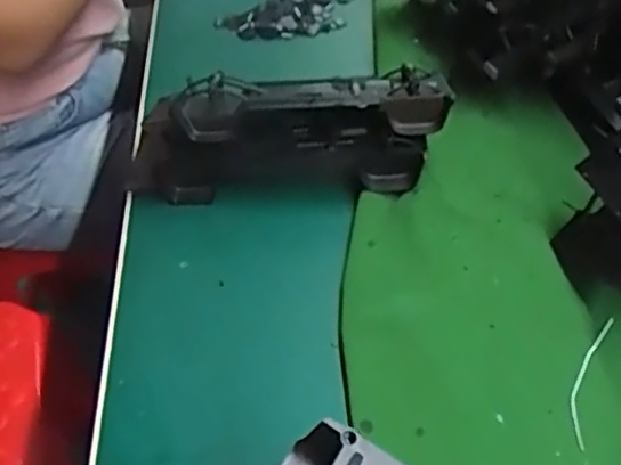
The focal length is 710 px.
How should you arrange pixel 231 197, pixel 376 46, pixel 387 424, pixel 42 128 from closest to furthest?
pixel 387 424
pixel 231 197
pixel 376 46
pixel 42 128

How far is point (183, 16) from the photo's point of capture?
626mm

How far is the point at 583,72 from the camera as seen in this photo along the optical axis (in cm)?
49.5

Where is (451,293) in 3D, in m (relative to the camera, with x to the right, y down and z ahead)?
(0.077, 0.033, 0.387)

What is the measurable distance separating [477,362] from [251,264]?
13.9 cm

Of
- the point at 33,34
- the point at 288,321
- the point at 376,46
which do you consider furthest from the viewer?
the point at 33,34

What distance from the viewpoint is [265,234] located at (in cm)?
42.4

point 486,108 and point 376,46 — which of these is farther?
point 376,46

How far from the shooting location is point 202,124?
0.443 metres

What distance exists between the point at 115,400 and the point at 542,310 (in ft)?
0.754

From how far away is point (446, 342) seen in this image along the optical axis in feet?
1.204

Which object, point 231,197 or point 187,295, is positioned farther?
point 231,197

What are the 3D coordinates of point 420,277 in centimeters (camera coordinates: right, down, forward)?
(6.1, 2.5, 39.2)

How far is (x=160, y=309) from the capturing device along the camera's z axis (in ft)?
1.305

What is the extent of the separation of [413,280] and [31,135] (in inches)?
19.96

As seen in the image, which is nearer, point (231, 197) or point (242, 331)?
point (242, 331)

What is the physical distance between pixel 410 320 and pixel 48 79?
492mm

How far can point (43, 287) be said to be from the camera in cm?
92.8

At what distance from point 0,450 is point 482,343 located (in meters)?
0.507

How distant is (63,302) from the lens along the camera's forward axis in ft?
3.052

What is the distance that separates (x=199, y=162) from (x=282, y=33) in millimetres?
195

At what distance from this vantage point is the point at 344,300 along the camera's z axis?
38.7cm

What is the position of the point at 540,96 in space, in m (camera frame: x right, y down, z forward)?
(0.164, -0.097, 0.505)
